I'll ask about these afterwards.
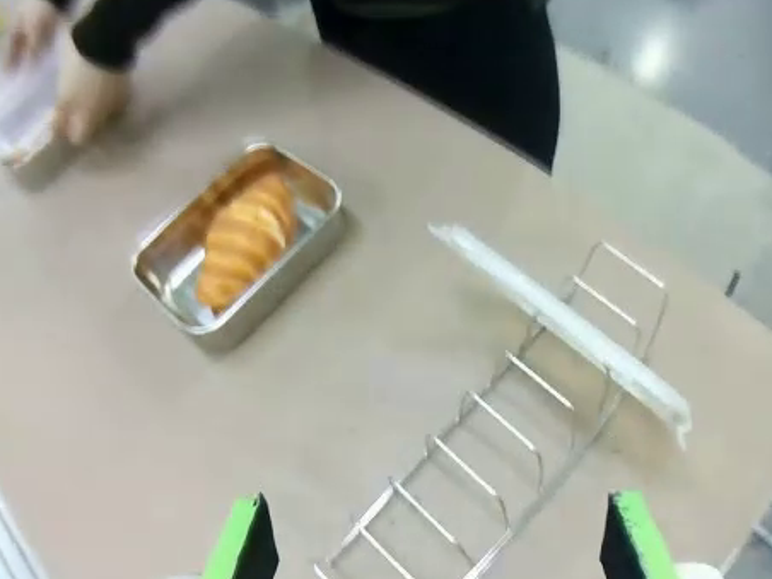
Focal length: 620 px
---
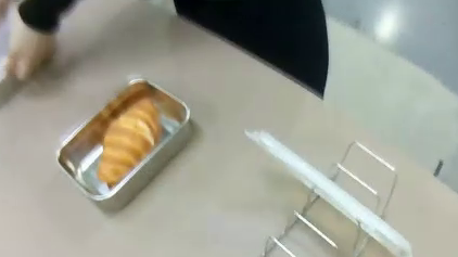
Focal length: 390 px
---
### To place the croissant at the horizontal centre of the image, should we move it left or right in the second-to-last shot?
right

